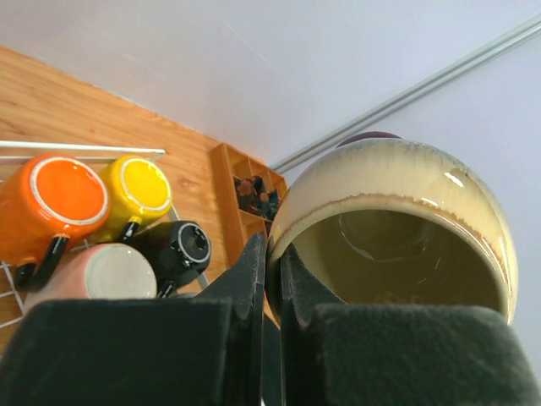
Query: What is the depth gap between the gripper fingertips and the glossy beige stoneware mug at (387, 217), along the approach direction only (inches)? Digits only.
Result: 0.9
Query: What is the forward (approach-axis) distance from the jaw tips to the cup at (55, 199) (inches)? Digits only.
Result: 3.9
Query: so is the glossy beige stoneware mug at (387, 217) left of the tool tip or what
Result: Nope.
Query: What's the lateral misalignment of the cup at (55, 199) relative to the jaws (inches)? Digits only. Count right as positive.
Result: -7.6
